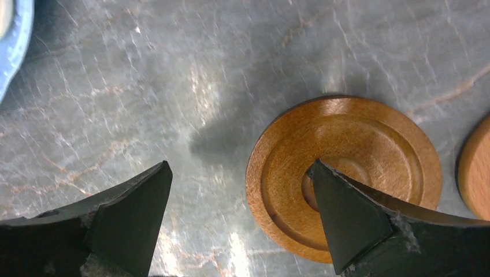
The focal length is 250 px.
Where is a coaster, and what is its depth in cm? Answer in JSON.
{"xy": [358, 144], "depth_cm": 14.0}
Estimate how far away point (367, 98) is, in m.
0.131
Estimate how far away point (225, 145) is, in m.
0.164
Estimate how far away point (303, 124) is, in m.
0.141
